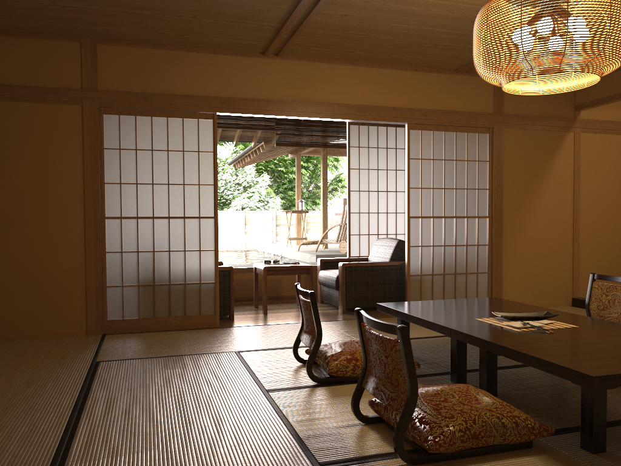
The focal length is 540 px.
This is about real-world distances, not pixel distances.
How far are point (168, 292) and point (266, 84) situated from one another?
3.65 meters

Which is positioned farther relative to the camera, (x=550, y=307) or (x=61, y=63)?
(x=550, y=307)

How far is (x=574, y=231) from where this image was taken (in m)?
6.00

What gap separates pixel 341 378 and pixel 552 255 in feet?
12.4

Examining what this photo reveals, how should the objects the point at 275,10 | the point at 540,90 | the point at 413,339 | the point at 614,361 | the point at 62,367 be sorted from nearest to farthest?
1. the point at 614,361
2. the point at 540,90
3. the point at 62,367
4. the point at 275,10
5. the point at 413,339

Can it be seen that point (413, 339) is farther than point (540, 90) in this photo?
Yes

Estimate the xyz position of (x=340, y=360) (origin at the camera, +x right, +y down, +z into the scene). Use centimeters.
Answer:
(18, 68, 317)

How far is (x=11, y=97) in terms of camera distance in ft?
14.2

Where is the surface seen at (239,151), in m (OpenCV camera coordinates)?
(-2.34, -3.05, 17.79)

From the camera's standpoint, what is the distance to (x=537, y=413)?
2.64 metres

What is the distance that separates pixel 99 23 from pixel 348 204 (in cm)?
374

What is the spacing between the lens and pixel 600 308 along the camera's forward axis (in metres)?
4.05

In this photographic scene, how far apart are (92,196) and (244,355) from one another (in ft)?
6.41

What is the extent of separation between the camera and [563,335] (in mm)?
2767

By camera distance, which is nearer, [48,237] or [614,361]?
[614,361]

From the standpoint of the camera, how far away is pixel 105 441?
233 centimetres

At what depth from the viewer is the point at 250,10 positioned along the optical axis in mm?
3928

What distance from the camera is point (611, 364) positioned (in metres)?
2.19

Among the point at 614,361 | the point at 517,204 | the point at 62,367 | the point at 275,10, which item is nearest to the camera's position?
the point at 614,361

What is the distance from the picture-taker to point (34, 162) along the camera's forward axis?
14.5 feet

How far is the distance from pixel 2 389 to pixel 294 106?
3.28 metres

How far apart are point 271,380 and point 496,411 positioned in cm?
141

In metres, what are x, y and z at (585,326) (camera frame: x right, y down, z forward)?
(1.53, 0.46, 2.99)
